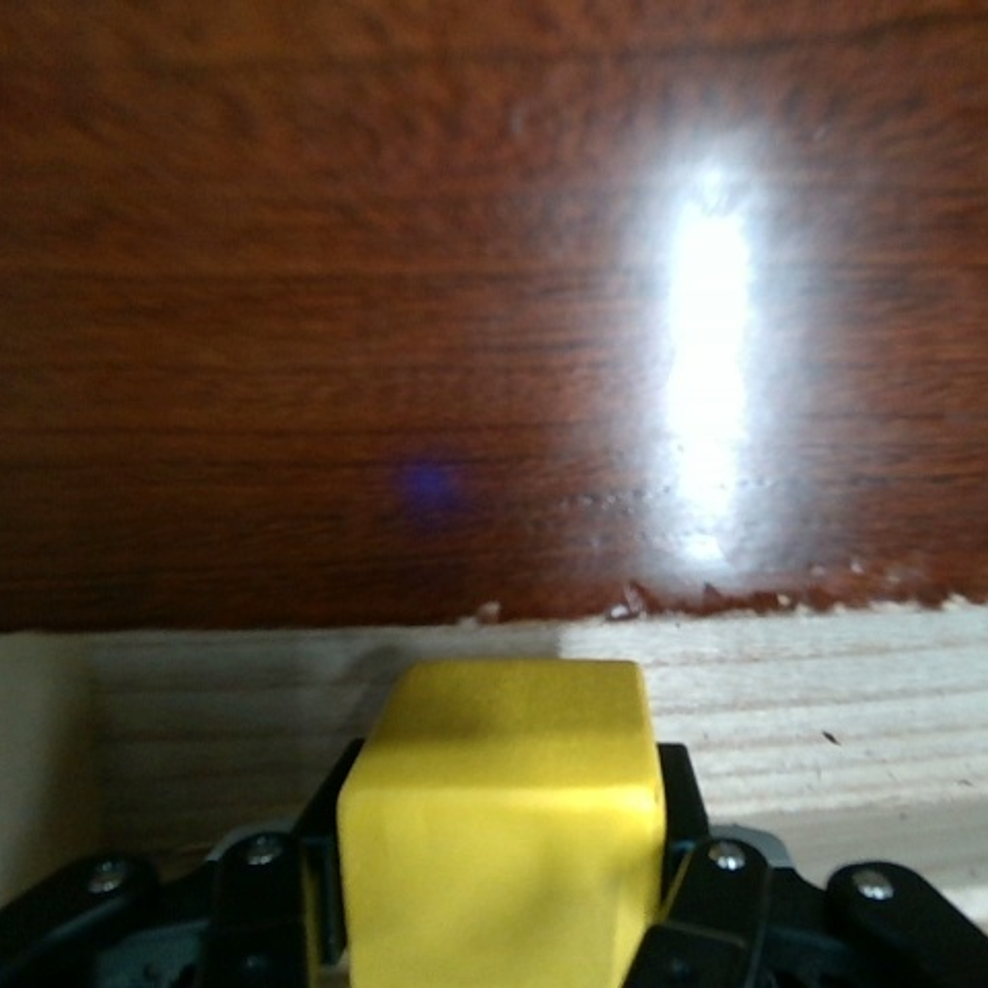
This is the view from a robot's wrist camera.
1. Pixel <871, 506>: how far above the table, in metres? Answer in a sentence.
Measured up from the table, pixel <871, 506> is at 0.000 meters.
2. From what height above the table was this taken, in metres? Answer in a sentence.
The lens's height over the table is 0.114 meters.
